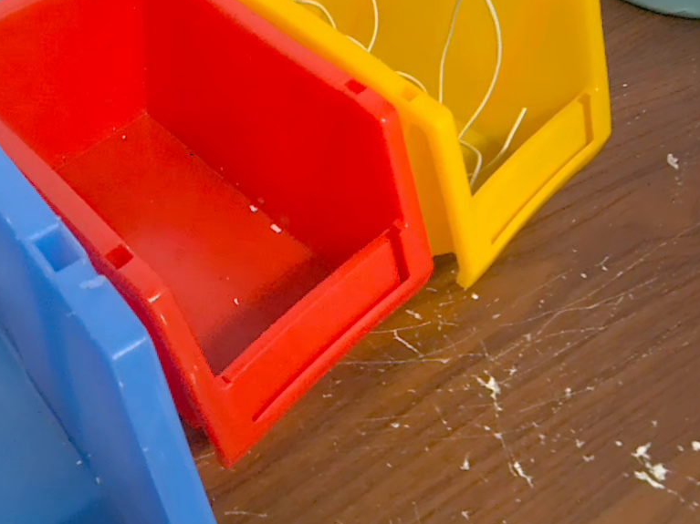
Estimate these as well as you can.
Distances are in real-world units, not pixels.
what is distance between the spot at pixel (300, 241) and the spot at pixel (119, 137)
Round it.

~0.11 meters

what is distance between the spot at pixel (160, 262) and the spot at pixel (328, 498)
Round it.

~0.13 meters

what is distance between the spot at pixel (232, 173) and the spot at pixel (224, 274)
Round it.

~0.05 meters

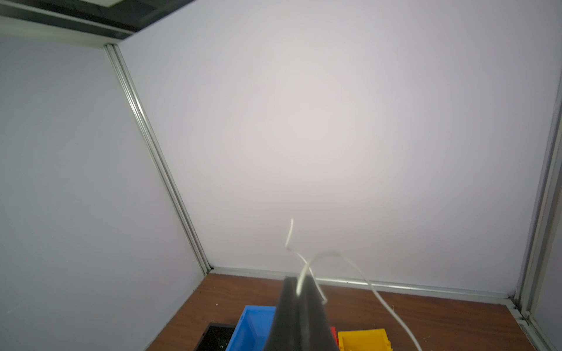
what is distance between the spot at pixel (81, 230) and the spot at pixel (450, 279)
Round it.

~1.13 meters

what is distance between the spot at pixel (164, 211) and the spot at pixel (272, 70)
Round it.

~0.68 meters

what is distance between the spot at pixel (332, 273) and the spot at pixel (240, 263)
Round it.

~0.41 meters

